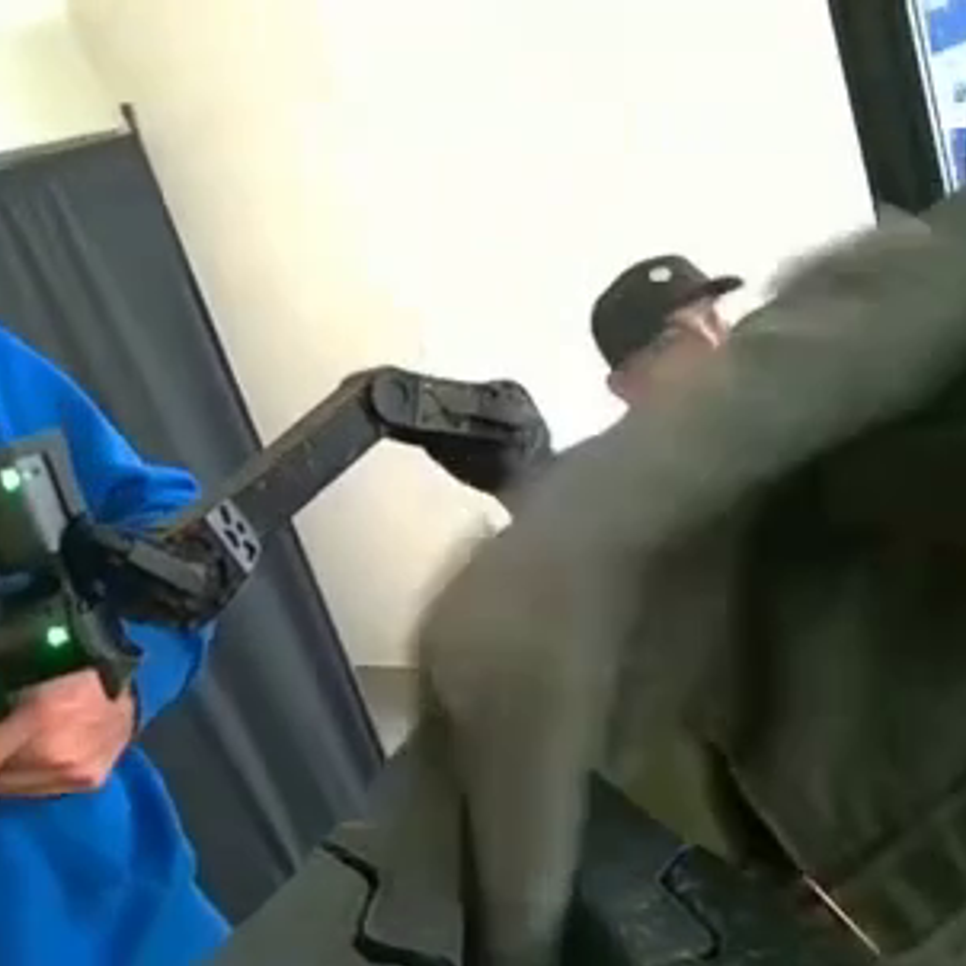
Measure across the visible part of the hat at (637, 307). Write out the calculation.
Real size ≈ 15.9 cm
Opposite edges: (595, 335), (697, 269)
Size in the image = √((697 - 595)² + (335 - 269)²) = 121 px
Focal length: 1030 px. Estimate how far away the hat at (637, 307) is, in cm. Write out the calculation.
Depth = focal length · real size / size in the image = 1030 · 15.9 / 121 = 135.3 cm
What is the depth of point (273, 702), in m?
2.310
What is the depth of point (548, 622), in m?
0.094
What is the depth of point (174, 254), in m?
2.126
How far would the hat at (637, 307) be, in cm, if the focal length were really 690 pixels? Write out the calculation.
Depth = focal length · real size / size in the image = 690 · 15.9 / 121 = 90.7 cm
